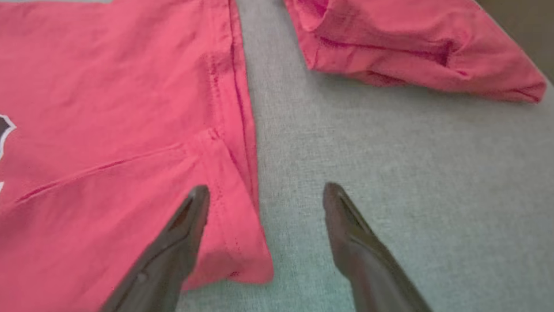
### What's the range from the camera to pixel column 35, row 97? No need to be exact. Spell it out.
Seven inches.

### Using depth, how far is pixel column 35, row 97 from pixel column 420, row 143? No need to be exact. Spell it out.
Ten inches.

### I need to know which is nearer the camera, pixel column 227, row 240 or pixel column 420, row 143.
Pixel column 227, row 240.

